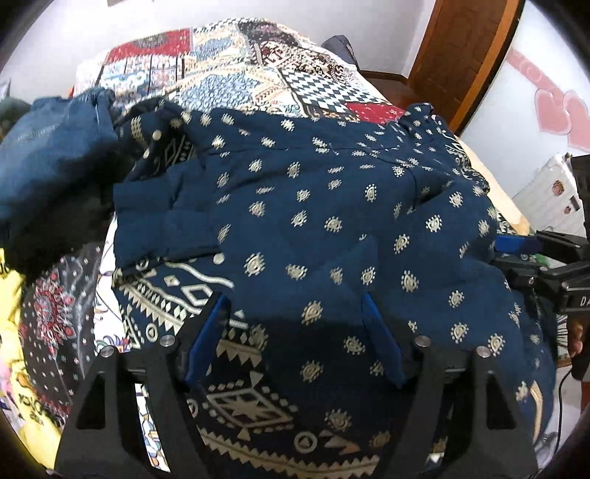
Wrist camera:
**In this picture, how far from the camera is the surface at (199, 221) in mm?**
Roughly 148 mm.

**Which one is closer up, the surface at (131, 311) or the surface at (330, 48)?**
The surface at (131, 311) is nearer the lens.

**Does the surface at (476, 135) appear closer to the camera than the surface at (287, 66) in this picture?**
no

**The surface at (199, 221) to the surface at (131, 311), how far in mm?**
Close to 84 mm.

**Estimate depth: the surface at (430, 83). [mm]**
About 1352 mm from the camera.

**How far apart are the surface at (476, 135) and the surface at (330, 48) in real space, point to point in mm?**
Somewhere around 1045 mm.

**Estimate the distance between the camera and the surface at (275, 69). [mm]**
I'd say 317 mm.

